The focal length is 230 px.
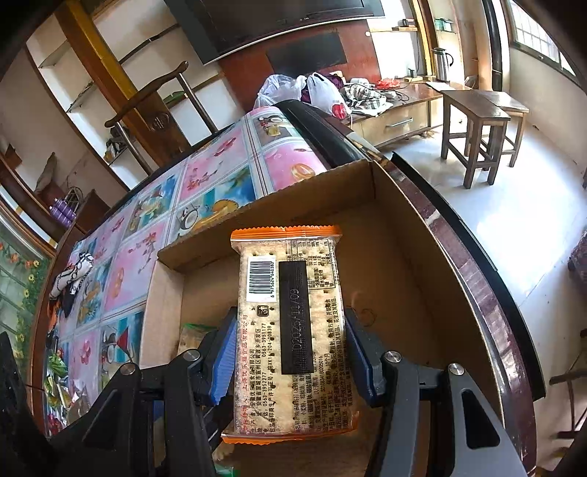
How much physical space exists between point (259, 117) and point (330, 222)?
286 millimetres

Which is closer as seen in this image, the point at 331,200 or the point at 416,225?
the point at 416,225

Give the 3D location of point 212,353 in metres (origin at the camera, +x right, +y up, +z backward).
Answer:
(-0.031, -0.040, -0.080)

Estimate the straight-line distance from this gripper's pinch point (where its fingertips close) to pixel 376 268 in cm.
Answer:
6.1

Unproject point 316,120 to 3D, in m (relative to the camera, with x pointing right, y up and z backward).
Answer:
(0.041, 0.203, -0.300)

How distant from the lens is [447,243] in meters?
0.149

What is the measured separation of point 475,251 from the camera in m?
0.169

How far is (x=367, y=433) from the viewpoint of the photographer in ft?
0.284

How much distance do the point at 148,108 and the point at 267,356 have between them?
3.562 ft

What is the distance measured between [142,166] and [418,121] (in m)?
1.670

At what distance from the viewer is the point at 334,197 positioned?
0.160 m

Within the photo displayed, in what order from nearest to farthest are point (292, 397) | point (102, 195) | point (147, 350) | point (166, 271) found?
point (292, 397)
point (147, 350)
point (166, 271)
point (102, 195)

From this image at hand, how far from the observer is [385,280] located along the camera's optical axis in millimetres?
131

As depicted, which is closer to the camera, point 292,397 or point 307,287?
point 292,397

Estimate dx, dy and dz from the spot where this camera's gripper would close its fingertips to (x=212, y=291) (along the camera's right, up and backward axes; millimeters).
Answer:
(-67, 4, -53)

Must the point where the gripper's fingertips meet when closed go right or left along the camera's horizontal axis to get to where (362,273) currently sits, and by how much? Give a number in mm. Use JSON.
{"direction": "right", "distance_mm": 45}

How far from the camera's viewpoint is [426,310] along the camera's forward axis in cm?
11.0

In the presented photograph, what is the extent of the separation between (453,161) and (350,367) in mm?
1547

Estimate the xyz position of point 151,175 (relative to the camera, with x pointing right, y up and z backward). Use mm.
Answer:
(-339, 191, -455)

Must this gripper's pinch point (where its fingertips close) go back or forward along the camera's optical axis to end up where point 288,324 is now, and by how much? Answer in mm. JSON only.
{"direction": "back", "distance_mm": 24}

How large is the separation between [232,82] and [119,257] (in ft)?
4.235

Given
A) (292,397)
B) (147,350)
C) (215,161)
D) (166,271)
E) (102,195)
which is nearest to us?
(292,397)

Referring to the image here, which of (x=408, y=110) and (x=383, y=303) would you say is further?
(x=408, y=110)

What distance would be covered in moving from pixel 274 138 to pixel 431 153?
1393mm

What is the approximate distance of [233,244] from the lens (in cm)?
13.2

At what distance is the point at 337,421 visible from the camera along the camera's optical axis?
0.080 m

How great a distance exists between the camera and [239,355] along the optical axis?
97 mm
